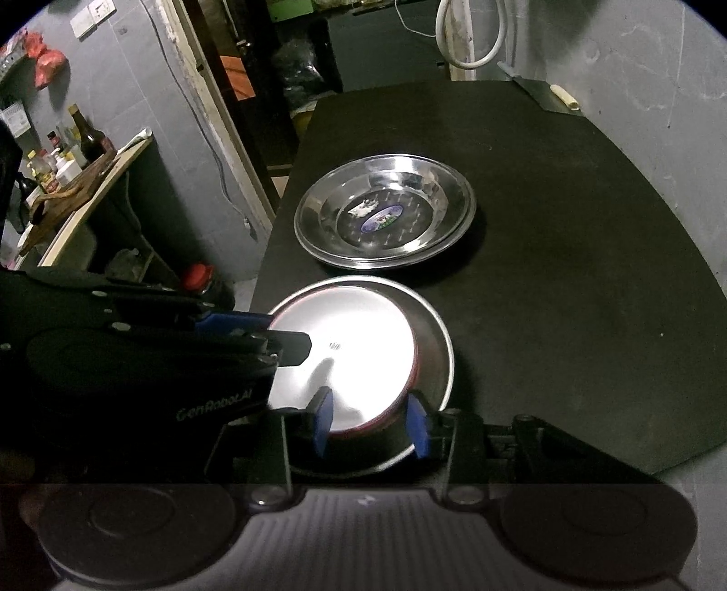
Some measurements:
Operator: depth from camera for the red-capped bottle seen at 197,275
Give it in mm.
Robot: 1192
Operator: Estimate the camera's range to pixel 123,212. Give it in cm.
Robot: 89.5
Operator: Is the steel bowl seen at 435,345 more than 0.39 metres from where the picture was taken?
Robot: Nope
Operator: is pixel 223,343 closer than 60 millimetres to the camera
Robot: Nope
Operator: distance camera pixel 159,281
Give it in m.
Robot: 1.160
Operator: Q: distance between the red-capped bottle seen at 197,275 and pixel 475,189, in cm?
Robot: 116.0
